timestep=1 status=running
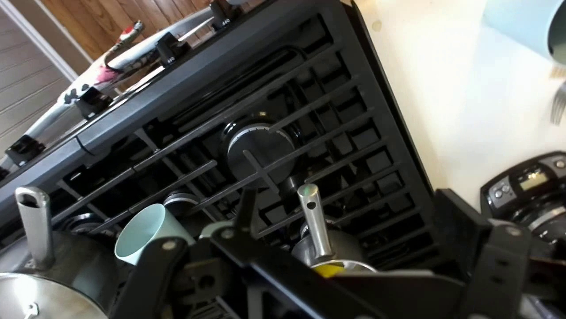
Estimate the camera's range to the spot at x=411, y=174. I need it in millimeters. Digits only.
495
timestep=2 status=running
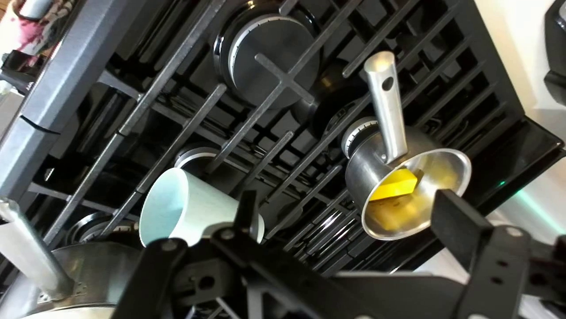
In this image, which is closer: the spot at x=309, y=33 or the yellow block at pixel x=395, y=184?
spot at x=309, y=33
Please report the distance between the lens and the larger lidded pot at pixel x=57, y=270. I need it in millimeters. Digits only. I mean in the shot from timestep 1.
424
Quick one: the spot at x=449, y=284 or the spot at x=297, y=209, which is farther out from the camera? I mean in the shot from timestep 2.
spot at x=297, y=209
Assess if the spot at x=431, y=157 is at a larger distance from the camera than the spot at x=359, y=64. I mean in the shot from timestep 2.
yes
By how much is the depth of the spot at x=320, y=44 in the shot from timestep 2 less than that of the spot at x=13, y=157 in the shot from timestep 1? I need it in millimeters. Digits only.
195
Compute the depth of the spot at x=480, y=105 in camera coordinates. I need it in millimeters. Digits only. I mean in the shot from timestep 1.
475
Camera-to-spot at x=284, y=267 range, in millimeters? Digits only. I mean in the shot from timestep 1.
90
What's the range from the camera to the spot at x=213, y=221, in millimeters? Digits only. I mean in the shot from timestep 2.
338
